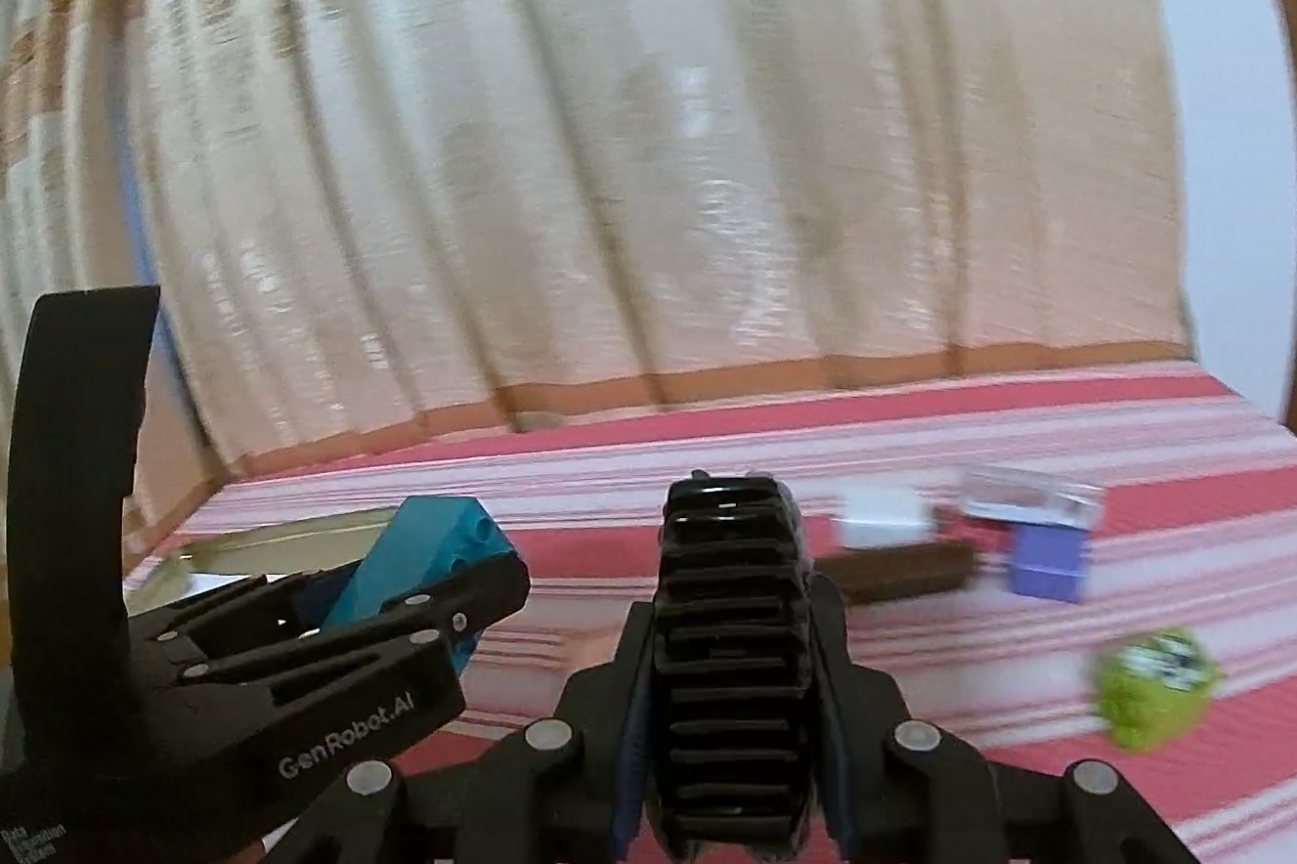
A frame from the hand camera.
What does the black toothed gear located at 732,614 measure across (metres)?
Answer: 0.026 metres
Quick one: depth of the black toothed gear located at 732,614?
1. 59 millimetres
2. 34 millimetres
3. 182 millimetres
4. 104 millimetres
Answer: 4
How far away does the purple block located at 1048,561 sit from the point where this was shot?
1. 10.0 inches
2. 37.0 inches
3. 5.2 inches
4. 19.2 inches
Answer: 1
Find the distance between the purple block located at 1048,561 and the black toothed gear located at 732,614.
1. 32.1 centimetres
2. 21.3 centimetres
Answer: 2
